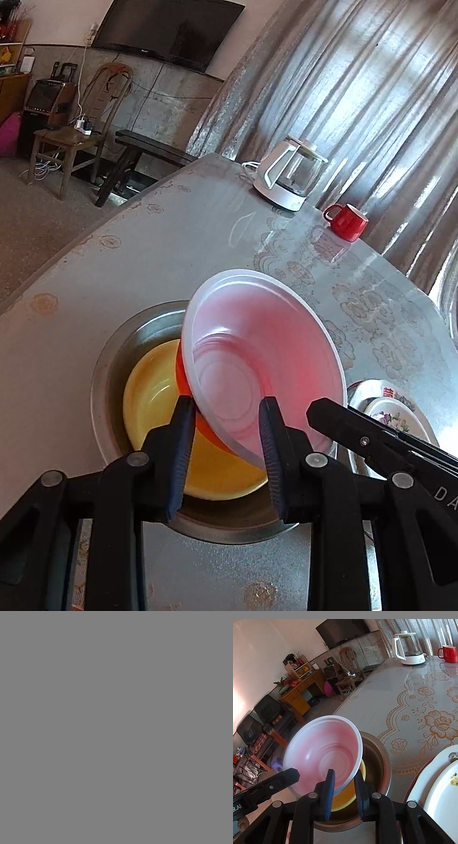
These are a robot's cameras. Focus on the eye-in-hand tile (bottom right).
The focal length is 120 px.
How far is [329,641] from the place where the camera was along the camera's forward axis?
1.82m

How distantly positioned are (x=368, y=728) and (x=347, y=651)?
215.9 centimetres

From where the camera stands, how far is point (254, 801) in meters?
0.07

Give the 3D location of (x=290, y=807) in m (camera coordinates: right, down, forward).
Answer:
(-0.040, 0.053, 0.065)

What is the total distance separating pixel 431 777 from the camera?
114 millimetres

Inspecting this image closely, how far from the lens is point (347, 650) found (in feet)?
6.05

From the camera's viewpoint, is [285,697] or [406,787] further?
[285,697]

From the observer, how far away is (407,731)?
0.23m

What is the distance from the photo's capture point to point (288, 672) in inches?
95.92

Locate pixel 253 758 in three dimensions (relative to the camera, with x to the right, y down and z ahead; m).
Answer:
(-1.805, 0.500, 1.777)

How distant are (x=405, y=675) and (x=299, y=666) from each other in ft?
9.81

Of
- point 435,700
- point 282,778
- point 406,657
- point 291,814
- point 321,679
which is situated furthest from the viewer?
point 321,679

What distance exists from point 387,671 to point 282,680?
2578mm

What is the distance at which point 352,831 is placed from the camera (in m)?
0.14

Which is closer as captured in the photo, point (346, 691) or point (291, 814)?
point (291, 814)

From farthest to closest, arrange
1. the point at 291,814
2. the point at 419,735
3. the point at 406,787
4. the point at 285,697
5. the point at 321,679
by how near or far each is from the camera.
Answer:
the point at 321,679
the point at 285,697
the point at 419,735
the point at 406,787
the point at 291,814

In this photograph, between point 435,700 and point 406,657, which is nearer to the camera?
point 435,700

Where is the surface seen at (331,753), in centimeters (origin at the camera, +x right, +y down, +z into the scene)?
(-2.2, 3.5, 18.5)

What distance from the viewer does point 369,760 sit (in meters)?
0.19

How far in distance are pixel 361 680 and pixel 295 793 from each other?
2296 mm

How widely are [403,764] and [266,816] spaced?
0.666 feet

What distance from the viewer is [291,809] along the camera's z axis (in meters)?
0.06

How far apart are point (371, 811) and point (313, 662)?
317.8 cm
